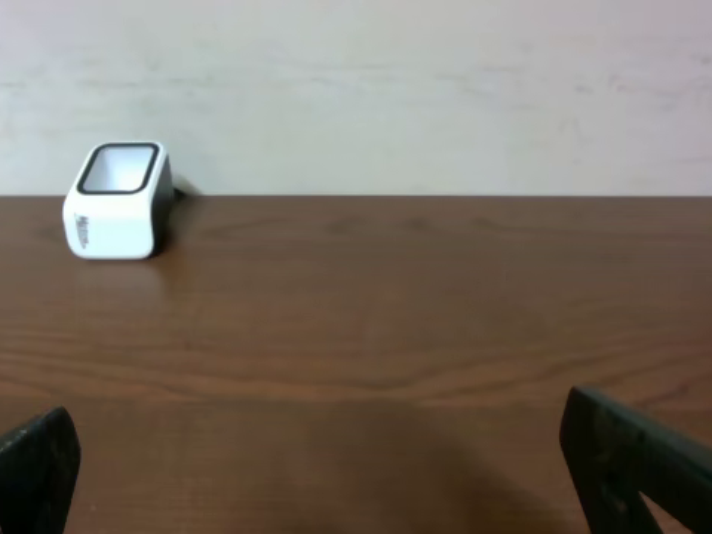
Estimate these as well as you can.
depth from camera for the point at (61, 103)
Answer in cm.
51.6 cm.
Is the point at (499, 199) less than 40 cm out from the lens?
No.
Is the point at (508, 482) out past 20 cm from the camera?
Yes.
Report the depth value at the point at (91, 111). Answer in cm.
52.3 cm.
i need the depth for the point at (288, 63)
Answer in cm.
50.8 cm.
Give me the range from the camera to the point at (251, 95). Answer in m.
0.524 m.
